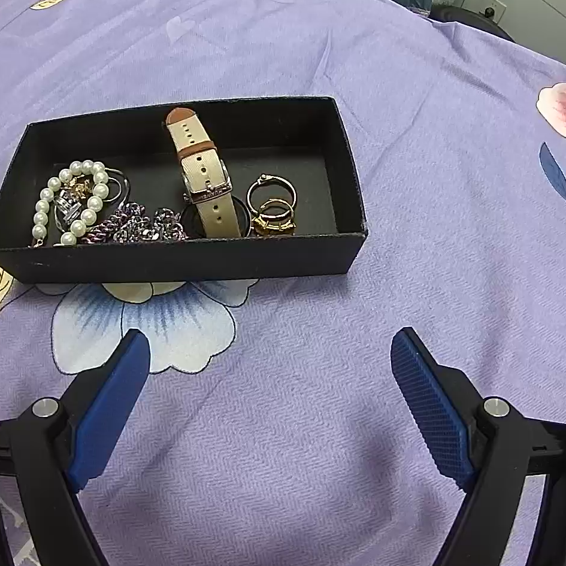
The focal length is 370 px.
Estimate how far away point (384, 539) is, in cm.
11.6
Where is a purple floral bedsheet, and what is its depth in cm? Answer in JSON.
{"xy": [271, 482], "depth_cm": 13.6}
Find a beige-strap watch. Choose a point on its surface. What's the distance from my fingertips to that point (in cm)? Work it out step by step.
Where the fingertips would meet: pixel (270, 334), depth ≈ 12.9 cm
Beige-strap watch: pixel (208, 184), depth ≈ 15.7 cm
Forward = object depth - fingertip depth = 15.7 - 12.9 = 2.8 cm
Right of the fingertips ≈ -2.7 cm
Down from the fingertips ≈ -5.7 cm
Distance = √(forward² + right² + down²) = √(2.8² + (-2.7)² + (-5.7)²) = 6.9 cm
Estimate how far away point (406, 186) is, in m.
0.220
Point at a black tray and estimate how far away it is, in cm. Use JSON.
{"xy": [294, 138], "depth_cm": 22.8}
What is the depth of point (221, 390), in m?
0.161
